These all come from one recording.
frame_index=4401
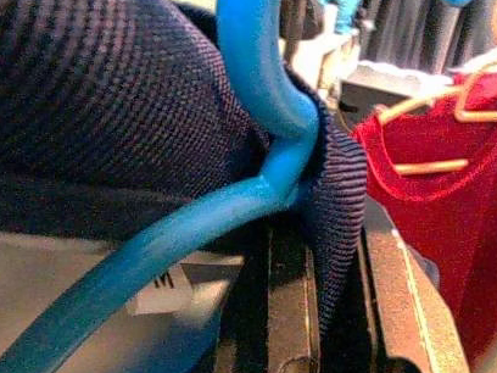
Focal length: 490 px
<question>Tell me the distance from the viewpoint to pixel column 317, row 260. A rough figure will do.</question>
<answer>About 8 cm</answer>
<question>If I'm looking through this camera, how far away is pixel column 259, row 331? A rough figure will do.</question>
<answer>About 7 cm</answer>
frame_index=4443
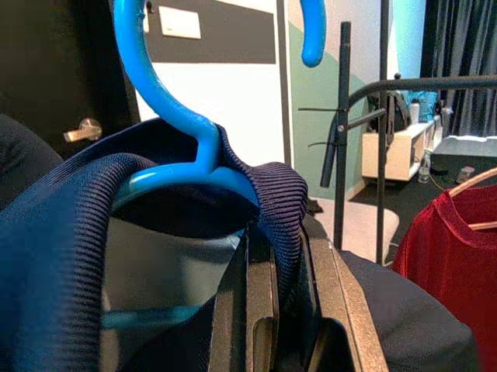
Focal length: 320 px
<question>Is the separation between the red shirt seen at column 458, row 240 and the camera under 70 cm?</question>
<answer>Yep</answer>
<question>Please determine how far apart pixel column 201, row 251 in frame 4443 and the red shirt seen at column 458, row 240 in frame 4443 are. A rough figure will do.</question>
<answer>About 35 cm</answer>
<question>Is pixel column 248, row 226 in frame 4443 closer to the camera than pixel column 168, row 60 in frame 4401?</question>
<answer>Nope</answer>
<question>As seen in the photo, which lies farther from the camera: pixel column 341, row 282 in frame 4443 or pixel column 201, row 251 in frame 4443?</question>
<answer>Pixel column 201, row 251 in frame 4443</answer>
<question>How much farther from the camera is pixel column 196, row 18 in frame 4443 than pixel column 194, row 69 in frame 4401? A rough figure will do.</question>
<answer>95 cm</answer>
